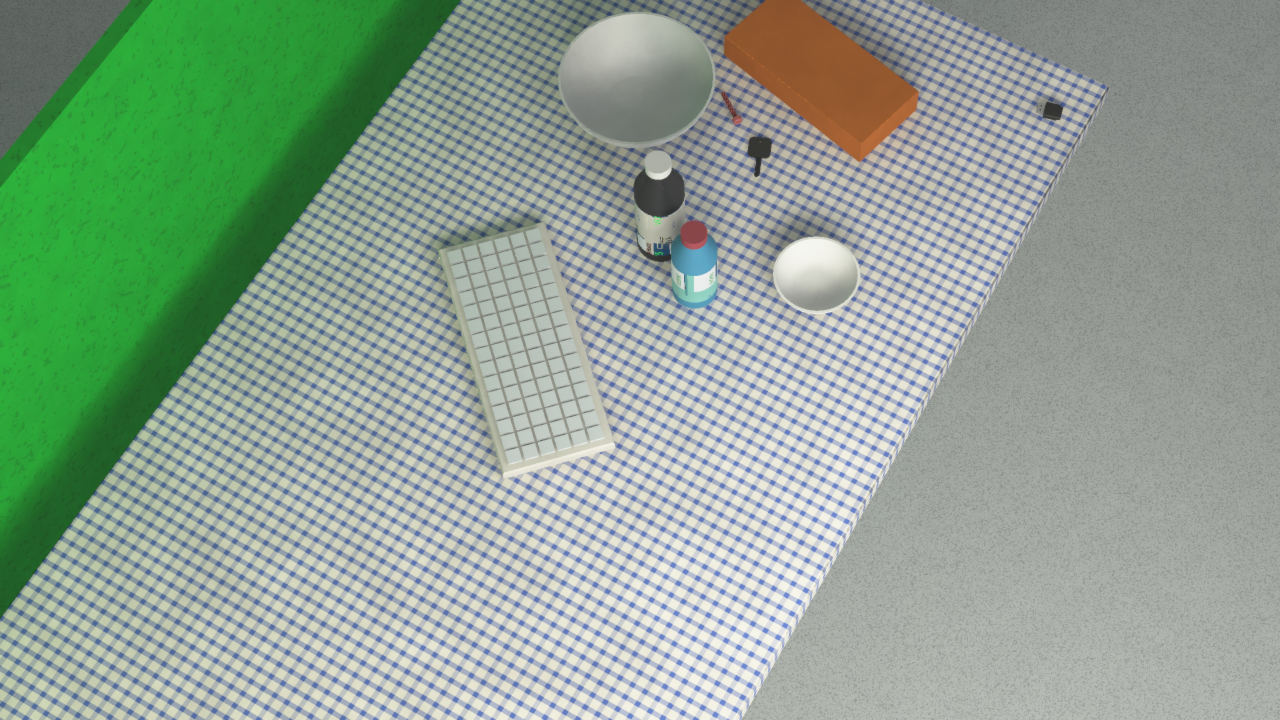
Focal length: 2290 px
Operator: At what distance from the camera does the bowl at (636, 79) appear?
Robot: 279 centimeters.
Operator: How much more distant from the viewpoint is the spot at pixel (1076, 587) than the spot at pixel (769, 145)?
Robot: 42 centimeters.
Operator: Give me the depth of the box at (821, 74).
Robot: 274 centimeters.
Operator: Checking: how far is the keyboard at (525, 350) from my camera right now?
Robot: 262 centimeters.
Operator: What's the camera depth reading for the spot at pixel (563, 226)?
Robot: 271 centimeters.
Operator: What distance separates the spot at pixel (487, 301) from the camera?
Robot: 265 centimeters.
